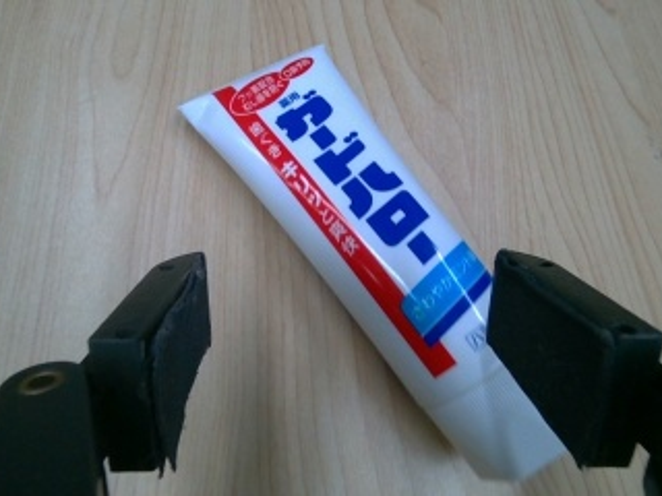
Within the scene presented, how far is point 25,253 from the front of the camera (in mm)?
136

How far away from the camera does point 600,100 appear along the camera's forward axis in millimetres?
209

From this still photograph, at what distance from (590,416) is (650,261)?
148 millimetres

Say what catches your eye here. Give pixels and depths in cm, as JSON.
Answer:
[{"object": "toothpaste tube", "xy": [360, 249], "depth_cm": 12.7}]

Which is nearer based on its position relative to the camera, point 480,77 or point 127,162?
point 127,162

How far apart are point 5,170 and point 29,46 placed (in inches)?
1.99

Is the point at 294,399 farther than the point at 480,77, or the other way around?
the point at 480,77

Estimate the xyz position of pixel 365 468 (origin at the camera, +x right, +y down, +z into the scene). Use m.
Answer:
(0.010, 0.068, 0.139)

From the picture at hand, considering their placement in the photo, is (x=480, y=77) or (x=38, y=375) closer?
(x=38, y=375)

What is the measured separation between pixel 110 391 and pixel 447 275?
90 millimetres

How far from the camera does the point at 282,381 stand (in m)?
0.142

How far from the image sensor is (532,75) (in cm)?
20.4

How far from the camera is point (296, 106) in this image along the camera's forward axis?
148 mm

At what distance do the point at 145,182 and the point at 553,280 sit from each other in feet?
0.419

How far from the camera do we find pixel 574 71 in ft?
0.691

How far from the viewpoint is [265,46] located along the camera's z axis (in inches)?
7.05

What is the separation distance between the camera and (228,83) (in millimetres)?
155

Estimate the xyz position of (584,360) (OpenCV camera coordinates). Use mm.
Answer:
(39, 18, 71)
